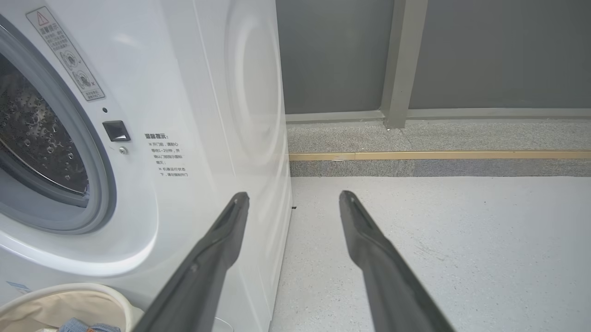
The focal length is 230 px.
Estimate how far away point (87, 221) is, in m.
0.321
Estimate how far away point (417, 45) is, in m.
0.896
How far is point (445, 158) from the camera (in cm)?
88.6
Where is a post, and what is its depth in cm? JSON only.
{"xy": [397, 60], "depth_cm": 93.1}
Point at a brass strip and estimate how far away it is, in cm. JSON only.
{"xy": [461, 155], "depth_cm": 87.4}
